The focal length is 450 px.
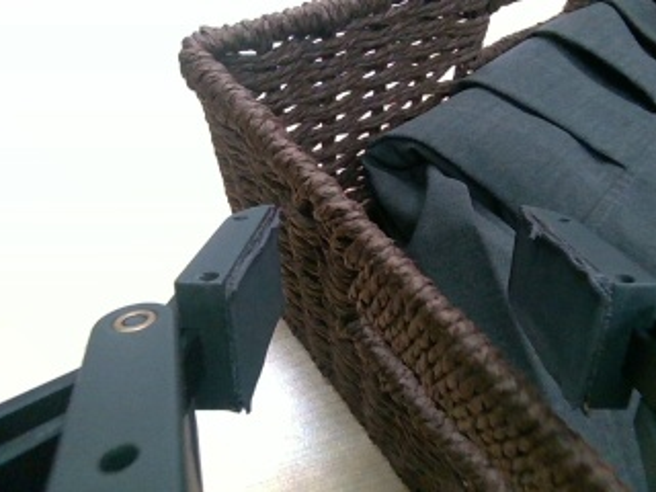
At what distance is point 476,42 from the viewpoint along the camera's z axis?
23.8cm

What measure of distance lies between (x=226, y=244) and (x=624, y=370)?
3.01 inches

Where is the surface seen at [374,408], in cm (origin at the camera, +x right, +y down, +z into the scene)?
(1.8, 6.1, 16.6)

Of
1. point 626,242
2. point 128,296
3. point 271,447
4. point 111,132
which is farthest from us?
point 111,132

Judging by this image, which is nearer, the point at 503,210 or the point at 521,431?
the point at 521,431

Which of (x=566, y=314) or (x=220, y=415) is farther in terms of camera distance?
(x=220, y=415)

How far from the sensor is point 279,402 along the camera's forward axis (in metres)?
0.203

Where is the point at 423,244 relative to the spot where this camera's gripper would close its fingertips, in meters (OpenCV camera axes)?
(0.021, -0.002, 0.078)

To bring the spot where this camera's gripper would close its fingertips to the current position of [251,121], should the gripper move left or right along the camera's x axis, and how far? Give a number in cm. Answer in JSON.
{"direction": "left", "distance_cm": 4.3}

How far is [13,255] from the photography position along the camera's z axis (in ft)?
0.819

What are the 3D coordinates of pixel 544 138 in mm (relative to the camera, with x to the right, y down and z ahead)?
(98, -49, 193)

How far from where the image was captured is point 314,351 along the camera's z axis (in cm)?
19.9

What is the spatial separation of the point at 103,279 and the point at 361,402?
5.92 inches

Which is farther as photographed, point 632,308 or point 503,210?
point 503,210

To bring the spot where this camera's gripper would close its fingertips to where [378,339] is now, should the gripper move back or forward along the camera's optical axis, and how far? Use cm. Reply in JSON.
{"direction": "forward", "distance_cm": 3.1}

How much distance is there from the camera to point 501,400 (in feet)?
0.256

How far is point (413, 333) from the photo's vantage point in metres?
0.103

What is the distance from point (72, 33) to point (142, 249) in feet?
0.734

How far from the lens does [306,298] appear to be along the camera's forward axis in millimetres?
171

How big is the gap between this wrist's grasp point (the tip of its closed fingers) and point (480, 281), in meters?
0.074

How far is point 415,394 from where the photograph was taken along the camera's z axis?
13.0 cm

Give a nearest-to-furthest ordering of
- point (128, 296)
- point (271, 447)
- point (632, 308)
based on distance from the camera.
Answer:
point (632, 308)
point (271, 447)
point (128, 296)

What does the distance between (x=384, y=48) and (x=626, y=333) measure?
0.177 meters

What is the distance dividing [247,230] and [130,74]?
297 millimetres

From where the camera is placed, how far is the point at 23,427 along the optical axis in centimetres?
6.8

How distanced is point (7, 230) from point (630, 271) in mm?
294

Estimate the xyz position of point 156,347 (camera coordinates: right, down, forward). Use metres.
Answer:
(-0.025, 0.015, 0.068)
